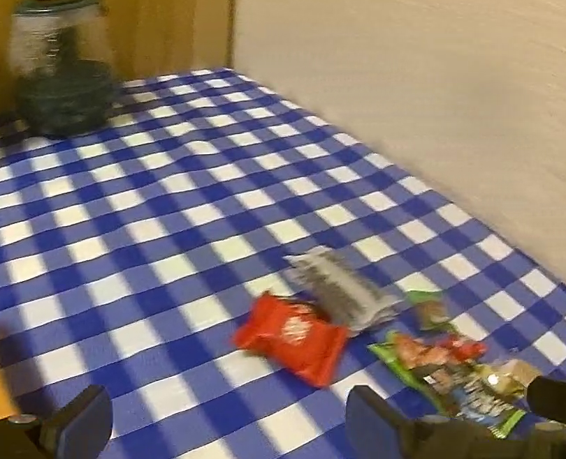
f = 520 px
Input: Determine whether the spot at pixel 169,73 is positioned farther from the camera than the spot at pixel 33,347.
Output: yes
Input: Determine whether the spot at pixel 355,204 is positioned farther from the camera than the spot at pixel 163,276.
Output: yes
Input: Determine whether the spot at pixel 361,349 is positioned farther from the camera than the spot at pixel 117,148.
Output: no
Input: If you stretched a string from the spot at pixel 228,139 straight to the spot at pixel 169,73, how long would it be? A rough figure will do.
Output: about 22 centimeters
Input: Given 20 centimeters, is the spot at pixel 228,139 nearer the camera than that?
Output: no
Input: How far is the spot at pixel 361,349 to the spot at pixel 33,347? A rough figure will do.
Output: about 23 centimeters
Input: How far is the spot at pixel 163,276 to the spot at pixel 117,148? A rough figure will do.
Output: about 22 centimeters
